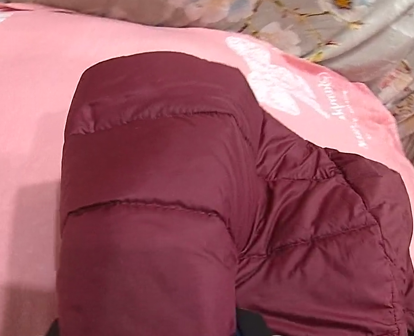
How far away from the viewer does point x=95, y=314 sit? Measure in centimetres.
6.6

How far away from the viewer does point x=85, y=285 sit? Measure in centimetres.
7.1

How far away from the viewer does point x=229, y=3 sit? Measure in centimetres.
57.9

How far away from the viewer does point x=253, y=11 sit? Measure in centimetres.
62.0

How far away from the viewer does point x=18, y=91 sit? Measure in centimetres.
28.4

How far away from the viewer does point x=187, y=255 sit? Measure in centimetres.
8.1

